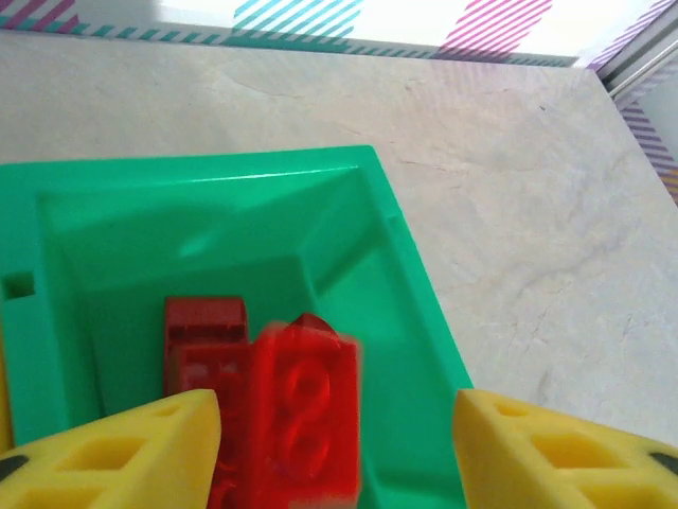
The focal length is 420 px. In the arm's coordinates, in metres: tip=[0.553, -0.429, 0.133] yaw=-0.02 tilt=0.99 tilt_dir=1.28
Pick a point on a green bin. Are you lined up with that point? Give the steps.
Green bin: at (212, 170)
Spot straight below the gripper: (245, 442)
Offset right in the image: about -0.034 m
Offset up in the image: about 0.073 m
Image right, in the arm's axes = (cos(yaw), sin(yaw)) = (cos(-0.02), sin(-0.02)) = (1.000, -0.020)
Image up, in the arm's axes = (-sin(yaw), cos(yaw)) = (0.020, 1.000)
Move = offset right * image right + offset up * image up = -0.034 * (1.000, -0.020) + 0.073 * (0.020, 1.000) = (-0.033, 0.074) m
New position = tip + move = (0.553, -0.429) + (-0.033, 0.074) = (0.520, -0.355) m
Distance to move = sqrt((-0.033)^2 + 0.074^2) = 0.081 m
Lined up (within 0.02 m)? 0.081 >= 0.02, so no
